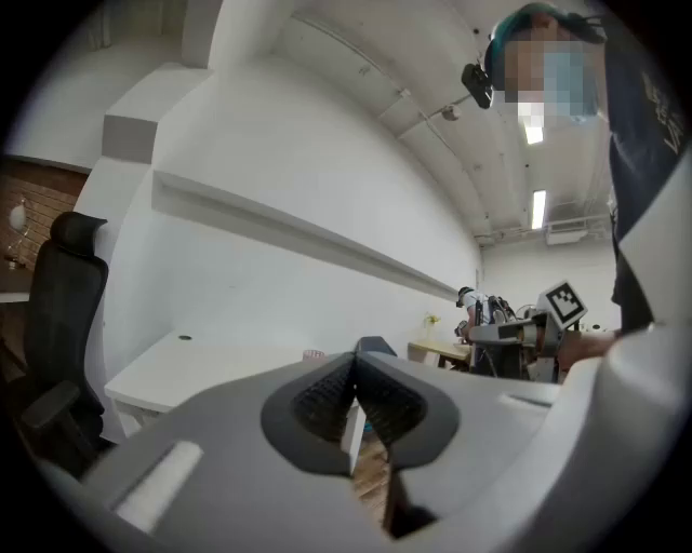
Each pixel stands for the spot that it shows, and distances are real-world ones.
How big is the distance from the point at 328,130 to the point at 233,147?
0.749 m

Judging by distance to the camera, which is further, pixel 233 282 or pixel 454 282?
pixel 454 282

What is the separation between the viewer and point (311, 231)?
3.353ft

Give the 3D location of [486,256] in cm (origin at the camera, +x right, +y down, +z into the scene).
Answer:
(378.7, -50.9, 366.3)

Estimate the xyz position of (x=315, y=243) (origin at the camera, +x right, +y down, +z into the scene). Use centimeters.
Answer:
(-22.0, -21.6, 109.1)

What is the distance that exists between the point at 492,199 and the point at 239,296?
159.24 inches

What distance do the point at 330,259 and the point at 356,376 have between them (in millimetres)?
1074

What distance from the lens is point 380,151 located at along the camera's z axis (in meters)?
1.389

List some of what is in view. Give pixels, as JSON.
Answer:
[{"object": "pen holder", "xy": [313, 353]}]

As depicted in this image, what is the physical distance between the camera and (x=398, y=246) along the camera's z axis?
136.1 cm

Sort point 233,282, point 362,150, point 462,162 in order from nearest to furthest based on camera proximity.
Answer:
point 233,282 → point 362,150 → point 462,162

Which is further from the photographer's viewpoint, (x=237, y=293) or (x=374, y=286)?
(x=374, y=286)

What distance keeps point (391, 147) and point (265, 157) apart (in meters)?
1.496

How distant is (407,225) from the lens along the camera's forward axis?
148.9 cm

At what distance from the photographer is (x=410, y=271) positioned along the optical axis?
159.4 cm

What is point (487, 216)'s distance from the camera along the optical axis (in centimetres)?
257.0

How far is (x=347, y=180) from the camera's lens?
3.559 feet

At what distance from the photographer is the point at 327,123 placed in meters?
1.015
